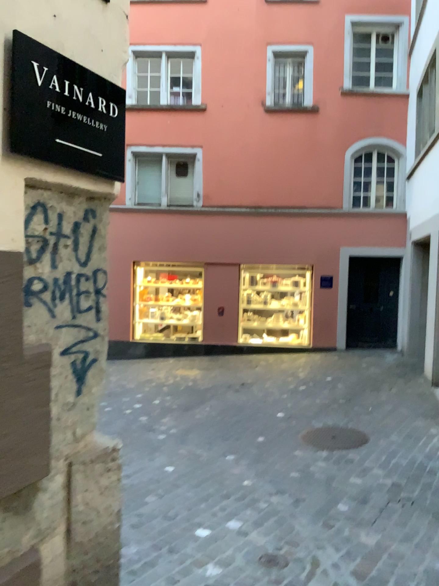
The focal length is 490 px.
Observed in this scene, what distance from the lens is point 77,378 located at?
2082mm

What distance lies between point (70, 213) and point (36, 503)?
1.14m

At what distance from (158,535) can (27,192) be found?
2.38 meters

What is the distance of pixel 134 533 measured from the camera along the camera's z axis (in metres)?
3.15

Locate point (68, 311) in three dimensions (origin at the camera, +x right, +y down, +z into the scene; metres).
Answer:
(-0.62, 0.10, 2.01)

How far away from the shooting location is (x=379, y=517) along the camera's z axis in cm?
348

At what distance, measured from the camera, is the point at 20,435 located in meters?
1.77

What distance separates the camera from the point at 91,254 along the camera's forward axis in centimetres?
211

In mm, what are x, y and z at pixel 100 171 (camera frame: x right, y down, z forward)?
(-485, -472, 2006)

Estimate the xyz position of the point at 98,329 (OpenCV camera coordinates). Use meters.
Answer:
(-0.54, 0.19, 2.18)

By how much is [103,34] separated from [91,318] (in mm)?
1194

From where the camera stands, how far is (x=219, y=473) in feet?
14.0

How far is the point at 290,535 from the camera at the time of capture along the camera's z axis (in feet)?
10.5

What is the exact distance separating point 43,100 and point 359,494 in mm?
3585

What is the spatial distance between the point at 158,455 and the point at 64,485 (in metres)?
2.89

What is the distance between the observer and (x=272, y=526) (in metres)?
3.32

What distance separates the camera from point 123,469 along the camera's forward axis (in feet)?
14.4
